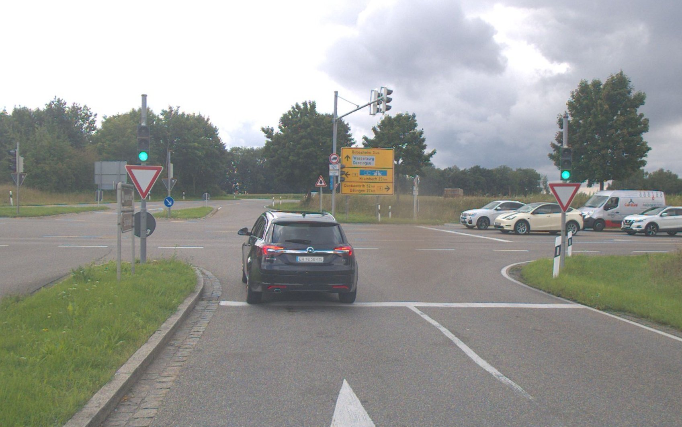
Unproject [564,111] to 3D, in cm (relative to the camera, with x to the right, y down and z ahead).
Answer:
(1795, -780, 5236)

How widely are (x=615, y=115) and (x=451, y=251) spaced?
3462cm

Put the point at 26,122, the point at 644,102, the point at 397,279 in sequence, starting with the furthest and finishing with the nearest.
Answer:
the point at 26,122 > the point at 644,102 > the point at 397,279

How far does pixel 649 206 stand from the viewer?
122 ft

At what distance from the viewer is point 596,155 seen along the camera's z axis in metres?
50.5

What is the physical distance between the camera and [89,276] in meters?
11.1

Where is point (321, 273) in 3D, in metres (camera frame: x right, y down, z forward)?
(-0.29, 0.86, 9.82)

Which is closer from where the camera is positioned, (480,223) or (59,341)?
(59,341)

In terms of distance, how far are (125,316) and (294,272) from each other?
108 inches

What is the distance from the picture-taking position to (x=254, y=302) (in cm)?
1055

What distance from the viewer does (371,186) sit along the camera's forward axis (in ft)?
133

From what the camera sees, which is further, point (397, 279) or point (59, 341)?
point (397, 279)

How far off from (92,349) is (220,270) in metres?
9.40

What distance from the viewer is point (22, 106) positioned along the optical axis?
7800cm

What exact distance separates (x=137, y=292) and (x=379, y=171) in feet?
105

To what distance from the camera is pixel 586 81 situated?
172 ft

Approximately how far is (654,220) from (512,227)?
336 inches

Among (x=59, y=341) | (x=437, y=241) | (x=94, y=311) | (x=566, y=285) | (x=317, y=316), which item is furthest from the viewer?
(x=437, y=241)

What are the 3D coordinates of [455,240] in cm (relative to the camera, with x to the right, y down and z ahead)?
(493, 108, 2799)

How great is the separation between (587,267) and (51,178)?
56.5 meters

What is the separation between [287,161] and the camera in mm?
68446

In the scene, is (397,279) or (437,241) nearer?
(397,279)

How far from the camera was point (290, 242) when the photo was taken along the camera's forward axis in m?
9.89
